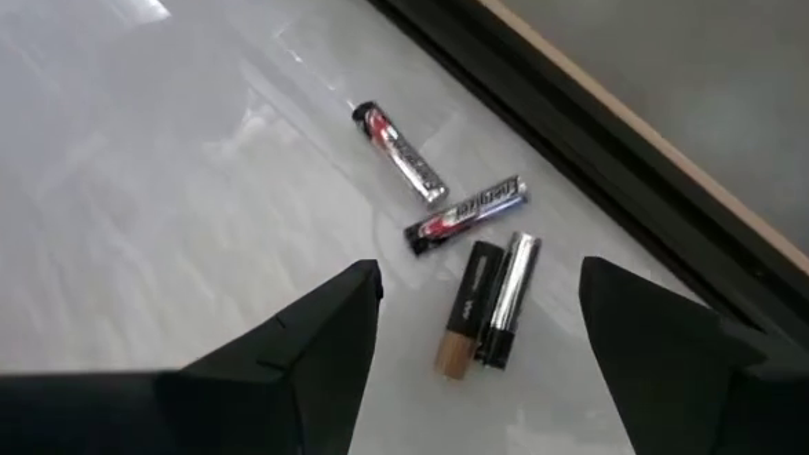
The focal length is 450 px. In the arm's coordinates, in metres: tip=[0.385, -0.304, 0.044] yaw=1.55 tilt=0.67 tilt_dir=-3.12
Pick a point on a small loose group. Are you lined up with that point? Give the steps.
Small loose group: pixel (473, 292)
Going straight down, the gripper lands at: (475, 300)
Offset right in the picture: about 0.000 m
Offset up in the picture: about 0.002 m
Picture right, in the arm's axes = (cos(yaw), sin(yaw)) = (cos(1.55), sin(1.55)) = (0.021, 1.000)
Picture up, in the arm's axes = (-sin(yaw), cos(yaw)) = (-1.000, 0.021)
Move = offset right * picture right + offset up * picture up = 0.000 * (0.021, 1.000) + 0.002 * (-1.000, 0.021) = (-0.002, 0.000) m
Target = tip + move = (0.385, -0.304) + (-0.002, 0.000) = (0.383, -0.304) m
Length of the move = sqrt((-0.002)^2 + 0.000^2) = 0.002 m
Lined up (within 0.02 m)? 0.002 < 0.02, so yes
